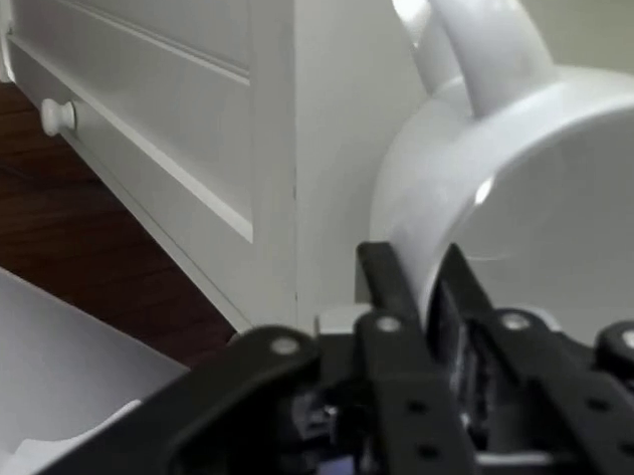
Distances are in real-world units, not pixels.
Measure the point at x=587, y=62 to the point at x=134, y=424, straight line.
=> Around 24.5 cm, point to point.
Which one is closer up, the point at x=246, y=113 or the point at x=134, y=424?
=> The nearer one is the point at x=134, y=424.
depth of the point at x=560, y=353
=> Roughly 12.1 cm.
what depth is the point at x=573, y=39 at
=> Roughly 27.8 cm.
